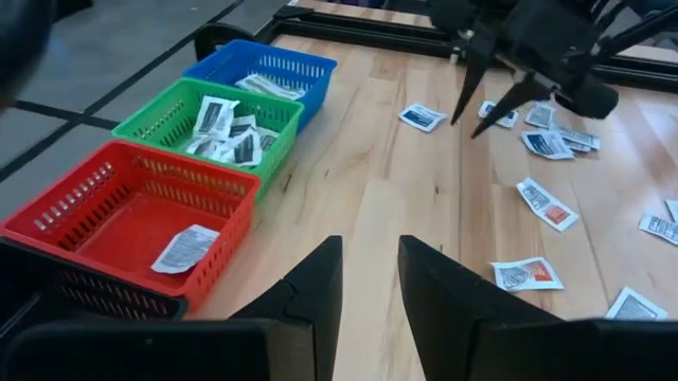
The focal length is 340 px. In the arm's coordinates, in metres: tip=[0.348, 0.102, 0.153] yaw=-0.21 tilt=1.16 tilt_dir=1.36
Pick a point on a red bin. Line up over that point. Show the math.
Red bin: at (64, 206)
Spot straight below the gripper: below the image
Gap right in the image ~ -0.234 m
Gap up in the image ~ 0.126 m
Image right, in the arm's axes = (cos(yaw), sin(yaw)) = (cos(-0.21), sin(-0.21)) = (0.978, -0.208)
Image up, in the arm's axes = (-sin(yaw), cos(yaw)) = (0.208, 0.978)
Move = gap right * image right + gap up * image up = -0.234 * (0.978, -0.208) + 0.126 * (0.208, 0.978) = (-0.203, 0.172) m
New position = tip + move = (0.348, 0.102) + (-0.203, 0.172) = (0.145, 0.274) m
Distance to move = sqrt((-0.203)**2 + 0.172**2) = 0.266 m
Lined up before moving (within 0.02 m)? 0.266 >= 0.02, so no
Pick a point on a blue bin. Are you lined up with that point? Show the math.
Blue bin: at (228, 64)
Spot straight below the gripper: below the image
Gap right in the image ~ -0.160 m
Gap up in the image ~ 0.382 m
Image right, in the arm's axes = (cos(yaw), sin(yaw)) = (cos(-0.21), sin(-0.21)) = (0.978, -0.208)
Image up, in the arm's axes = (-sin(yaw), cos(yaw)) = (0.208, 0.978)
Move = gap right * image right + gap up * image up = -0.160 * (0.978, -0.208) + 0.382 * (0.208, 0.978) = (-0.077, 0.407) m
New position = tip + move = (0.348, 0.102) + (-0.077, 0.407) = (0.271, 0.509) m
Distance to move = sqrt((-0.077)**2 + 0.407**2) = 0.414 m
Lined up (within 0.02 m)? 0.414 >= 0.02, so no
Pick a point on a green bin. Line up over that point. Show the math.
Green bin: at (160, 110)
Spot straight below the gripper: below the image
Gap right in the image ~ -0.202 m
Gap up in the image ~ 0.256 m
Image right, in the arm's axes = (cos(yaw), sin(yaw)) = (cos(-0.21), sin(-0.21)) = (0.978, -0.208)
Image up, in the arm's axes = (-sin(yaw), cos(yaw)) = (0.208, 0.978)
Move = gap right * image right + gap up * image up = -0.202 * (0.978, -0.208) + 0.256 * (0.208, 0.978) = (-0.144, 0.292) m
New position = tip + move = (0.348, 0.102) + (-0.144, 0.292) = (0.204, 0.394) m
Distance to move = sqrt((-0.144)**2 + 0.292**2) = 0.326 m
Lined up before moving (within 0.02 m)? 0.326 >= 0.02, so no
